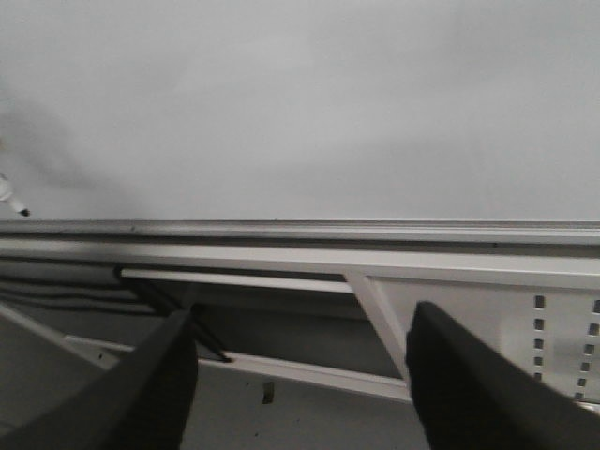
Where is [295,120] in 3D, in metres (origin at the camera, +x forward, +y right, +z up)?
(0.265, -0.005, 0.055)

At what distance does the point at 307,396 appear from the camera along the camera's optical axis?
1.191 meters

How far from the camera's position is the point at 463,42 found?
203 millimetres

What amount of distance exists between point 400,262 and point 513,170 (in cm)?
13.0

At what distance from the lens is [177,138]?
0.305 metres

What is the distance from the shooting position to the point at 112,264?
0.550 meters

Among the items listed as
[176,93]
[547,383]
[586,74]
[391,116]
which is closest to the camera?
[586,74]

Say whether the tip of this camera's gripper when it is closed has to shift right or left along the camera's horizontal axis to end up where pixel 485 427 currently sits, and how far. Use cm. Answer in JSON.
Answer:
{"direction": "right", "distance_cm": 2.8}

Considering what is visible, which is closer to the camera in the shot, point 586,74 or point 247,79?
point 586,74

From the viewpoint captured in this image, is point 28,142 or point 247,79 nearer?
point 247,79

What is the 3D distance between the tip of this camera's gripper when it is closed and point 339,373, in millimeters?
622

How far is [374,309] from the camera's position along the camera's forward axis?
1.447ft

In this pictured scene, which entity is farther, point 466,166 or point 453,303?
point 453,303

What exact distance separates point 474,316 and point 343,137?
0.243 m

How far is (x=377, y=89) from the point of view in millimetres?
234

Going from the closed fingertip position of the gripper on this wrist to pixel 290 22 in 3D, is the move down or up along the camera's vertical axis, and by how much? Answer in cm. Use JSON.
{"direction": "up", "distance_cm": 12.2}

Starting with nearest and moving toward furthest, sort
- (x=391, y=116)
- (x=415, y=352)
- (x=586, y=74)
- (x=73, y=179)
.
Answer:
(x=415, y=352), (x=586, y=74), (x=391, y=116), (x=73, y=179)

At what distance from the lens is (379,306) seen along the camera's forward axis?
43.2 centimetres

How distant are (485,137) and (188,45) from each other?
0.161m

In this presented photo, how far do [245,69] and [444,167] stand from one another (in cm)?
12.5

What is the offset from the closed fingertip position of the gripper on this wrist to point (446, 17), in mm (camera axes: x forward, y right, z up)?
(79, 60, 116)

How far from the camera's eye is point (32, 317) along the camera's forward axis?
0.874 metres

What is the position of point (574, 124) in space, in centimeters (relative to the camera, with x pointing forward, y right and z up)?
(22.1, 12.9, 4.3)

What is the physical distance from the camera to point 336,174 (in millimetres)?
295

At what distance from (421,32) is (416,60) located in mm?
14

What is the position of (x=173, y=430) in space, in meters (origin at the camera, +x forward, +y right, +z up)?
(0.094, -0.026, -0.044)
